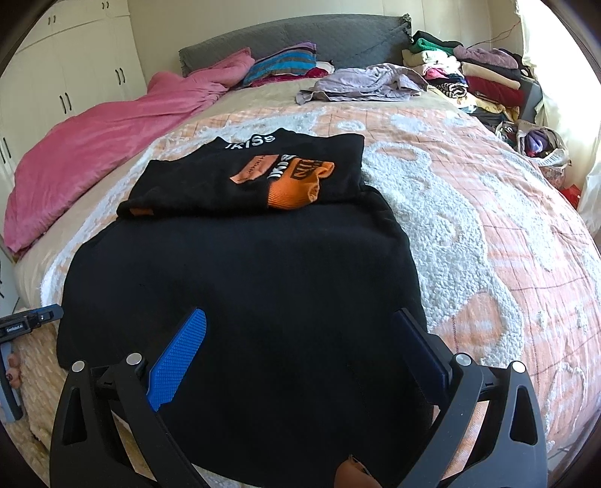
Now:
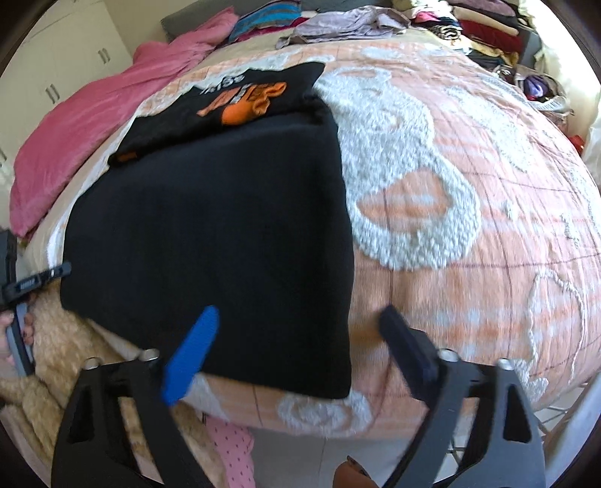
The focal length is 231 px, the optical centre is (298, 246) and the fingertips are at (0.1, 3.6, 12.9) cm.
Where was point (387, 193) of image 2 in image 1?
[456, 321]
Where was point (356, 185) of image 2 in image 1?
[429, 313]
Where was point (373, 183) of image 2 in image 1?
[445, 310]
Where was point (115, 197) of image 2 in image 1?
[131, 269]
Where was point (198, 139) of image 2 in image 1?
[236, 218]
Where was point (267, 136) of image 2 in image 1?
[335, 245]
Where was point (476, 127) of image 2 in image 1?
[515, 230]
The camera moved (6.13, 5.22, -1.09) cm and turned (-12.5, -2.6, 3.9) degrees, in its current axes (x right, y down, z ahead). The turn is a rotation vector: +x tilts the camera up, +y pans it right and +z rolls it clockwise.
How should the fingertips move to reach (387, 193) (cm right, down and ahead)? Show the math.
In image 1: (456, 321)
Lens distortion: too large to triangulate
Depth by eye ~ 14.2 cm
Right of the camera ~ 5.9 cm
Down from the camera ~ -3.5 cm
Offset = (right, down, depth) - fingertips = (5.9, -3.5, 14.2) - (0.1, 3.6, 12.9) = (5.8, -7.1, 1.3) cm
Is that point where the fingertips would close? no
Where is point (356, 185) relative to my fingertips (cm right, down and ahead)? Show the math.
In image 1: (429, 313)
Lens distortion: too large to triangulate
Depth by eye ~ 15.1 cm
Right of the camera ~ 3.9 cm
Down from the camera ~ -4.2 cm
Offset = (right, down, depth) - fingertips = (3.9, -4.2, 15.1) - (0.1, 3.6, 12.9) = (3.8, -7.8, 2.2) cm
Is that point where the fingertips would close? no
